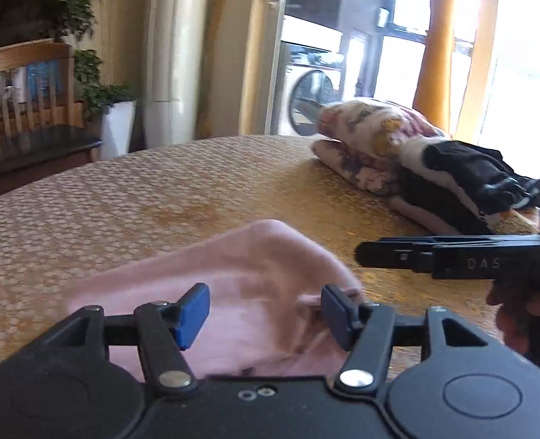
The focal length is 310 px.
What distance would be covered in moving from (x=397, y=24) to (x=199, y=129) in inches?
79.35

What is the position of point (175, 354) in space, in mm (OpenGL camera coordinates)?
(-24, -34, -69)

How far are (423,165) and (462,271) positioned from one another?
1.156ft

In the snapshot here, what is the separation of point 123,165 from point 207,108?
54.92 inches

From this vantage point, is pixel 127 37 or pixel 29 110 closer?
pixel 29 110

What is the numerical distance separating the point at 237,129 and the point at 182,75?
1.467 feet

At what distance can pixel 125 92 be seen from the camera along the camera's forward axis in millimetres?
1437

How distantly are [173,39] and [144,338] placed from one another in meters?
1.694

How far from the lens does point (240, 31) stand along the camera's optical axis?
4.756 feet

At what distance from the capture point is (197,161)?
23.67 inches

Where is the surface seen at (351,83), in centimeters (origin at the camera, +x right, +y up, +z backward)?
(69.5, 115.7, -240.4)

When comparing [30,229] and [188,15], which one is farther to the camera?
[188,15]

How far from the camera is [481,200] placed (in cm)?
34.3

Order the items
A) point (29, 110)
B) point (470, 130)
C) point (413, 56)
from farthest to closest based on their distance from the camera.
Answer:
point (413, 56), point (29, 110), point (470, 130)

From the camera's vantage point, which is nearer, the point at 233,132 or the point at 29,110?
the point at 29,110

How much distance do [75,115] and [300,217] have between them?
4.512 feet

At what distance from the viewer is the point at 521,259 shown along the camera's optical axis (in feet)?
0.438

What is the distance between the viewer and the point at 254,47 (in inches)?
58.16

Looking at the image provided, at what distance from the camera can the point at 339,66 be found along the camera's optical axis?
2072mm

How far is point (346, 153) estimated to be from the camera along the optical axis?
0.598 meters

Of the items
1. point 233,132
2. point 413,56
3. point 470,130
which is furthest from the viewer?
point 413,56

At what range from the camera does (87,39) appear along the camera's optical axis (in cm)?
122.7

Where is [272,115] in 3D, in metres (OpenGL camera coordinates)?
(0.012, 0.589, -1.695)
